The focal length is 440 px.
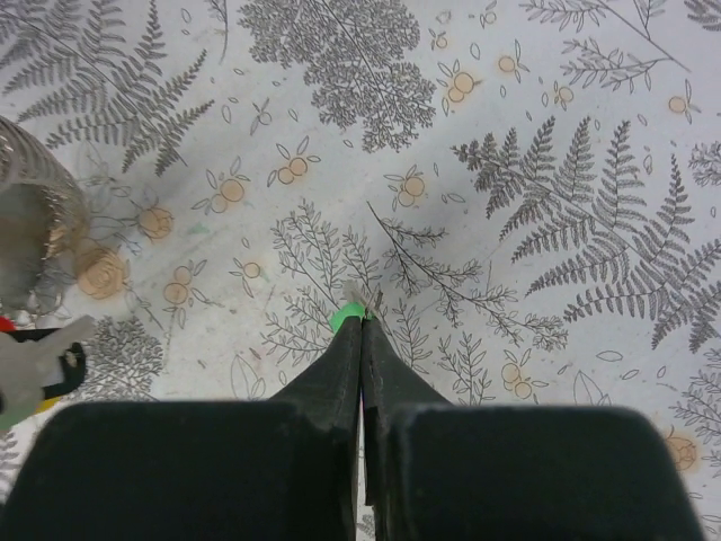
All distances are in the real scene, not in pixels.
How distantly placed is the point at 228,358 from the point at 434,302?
0.355 feet

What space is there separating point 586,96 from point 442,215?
0.313 ft

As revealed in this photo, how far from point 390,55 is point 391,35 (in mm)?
11

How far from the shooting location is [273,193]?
22.7cm

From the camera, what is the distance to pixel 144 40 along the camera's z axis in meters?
0.23

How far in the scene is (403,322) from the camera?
221 mm

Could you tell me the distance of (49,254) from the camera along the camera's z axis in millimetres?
231

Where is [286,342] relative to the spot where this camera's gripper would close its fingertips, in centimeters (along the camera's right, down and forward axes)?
(-3.9, 1.5, 7.4)

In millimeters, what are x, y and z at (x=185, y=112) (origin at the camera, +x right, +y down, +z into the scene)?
(-95, -86, 231)

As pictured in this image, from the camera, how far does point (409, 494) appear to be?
31 millimetres

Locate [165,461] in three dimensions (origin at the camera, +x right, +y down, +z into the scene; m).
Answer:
(-0.014, 0.013, 0.032)

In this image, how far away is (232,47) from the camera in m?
0.23

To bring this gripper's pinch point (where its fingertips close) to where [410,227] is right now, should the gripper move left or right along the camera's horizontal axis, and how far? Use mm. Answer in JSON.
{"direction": "right", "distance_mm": 24}

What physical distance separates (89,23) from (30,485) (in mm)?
284

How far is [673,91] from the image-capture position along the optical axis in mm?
220

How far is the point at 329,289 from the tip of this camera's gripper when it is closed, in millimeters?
77

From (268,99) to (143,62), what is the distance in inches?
2.83

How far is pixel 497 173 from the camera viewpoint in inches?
8.74

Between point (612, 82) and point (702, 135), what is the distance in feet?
0.17

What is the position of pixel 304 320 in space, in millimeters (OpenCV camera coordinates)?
(-30, 23, 223)

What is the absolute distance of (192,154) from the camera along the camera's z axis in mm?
230

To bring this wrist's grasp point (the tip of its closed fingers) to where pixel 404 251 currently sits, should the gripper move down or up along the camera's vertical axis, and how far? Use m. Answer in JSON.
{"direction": "up", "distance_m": 0.030}
